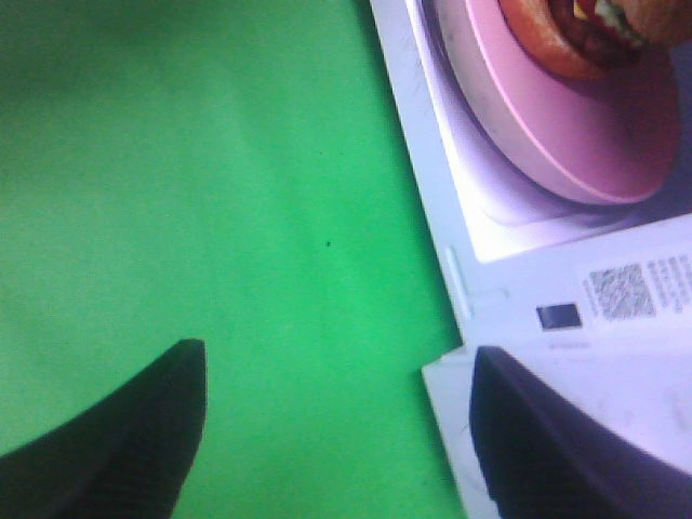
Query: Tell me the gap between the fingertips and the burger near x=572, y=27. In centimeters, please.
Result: Straight-line range from the fingertips to the burger near x=572, y=27: 26.2 cm.
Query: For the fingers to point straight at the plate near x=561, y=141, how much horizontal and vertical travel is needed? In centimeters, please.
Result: To aim the arm at the plate near x=561, y=141, jog it 12.7 cm to the right and 1.4 cm up.
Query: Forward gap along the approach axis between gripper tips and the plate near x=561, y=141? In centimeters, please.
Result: The along-axis distance from the fingertips to the plate near x=561, y=141 works out to 20.6 cm.
